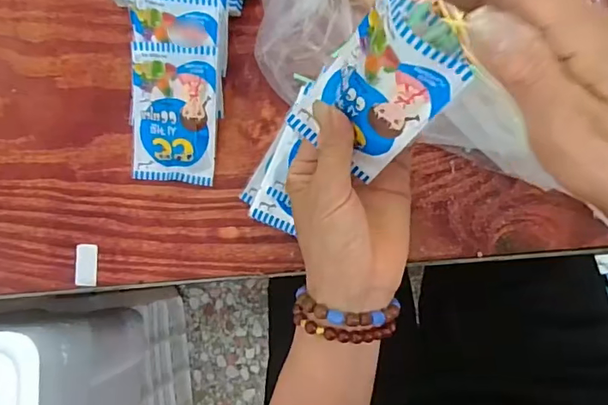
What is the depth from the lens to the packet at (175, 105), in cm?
38.6
